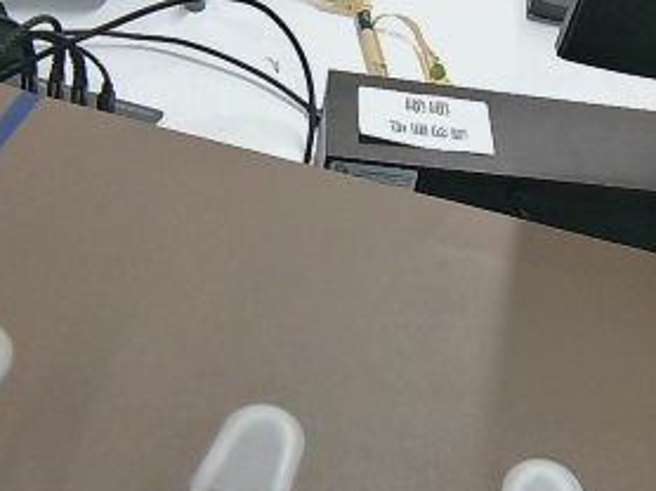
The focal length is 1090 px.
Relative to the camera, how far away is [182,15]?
0.793 metres

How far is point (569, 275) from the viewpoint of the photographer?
0.514 metres

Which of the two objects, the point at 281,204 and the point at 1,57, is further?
the point at 1,57

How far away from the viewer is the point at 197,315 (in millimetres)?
472

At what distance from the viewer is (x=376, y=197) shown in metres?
0.534

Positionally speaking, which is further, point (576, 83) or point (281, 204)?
point (576, 83)

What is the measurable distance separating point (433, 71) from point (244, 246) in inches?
12.86

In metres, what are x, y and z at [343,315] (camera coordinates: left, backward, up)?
(-0.007, -0.481, -0.030)

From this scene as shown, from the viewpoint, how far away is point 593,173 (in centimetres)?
62.7

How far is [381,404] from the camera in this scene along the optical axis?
450mm

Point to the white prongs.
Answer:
[232, 475]

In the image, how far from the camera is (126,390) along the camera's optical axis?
0.442 meters

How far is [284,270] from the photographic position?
49.4 centimetres

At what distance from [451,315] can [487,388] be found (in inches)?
1.62

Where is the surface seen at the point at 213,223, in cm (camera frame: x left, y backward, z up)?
(5.1, -51.0, 1.1)

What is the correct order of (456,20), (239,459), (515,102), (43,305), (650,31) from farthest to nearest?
(456,20), (515,102), (650,31), (43,305), (239,459)

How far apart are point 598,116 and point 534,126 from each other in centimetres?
4.9

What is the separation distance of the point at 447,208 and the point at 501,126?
0.432ft
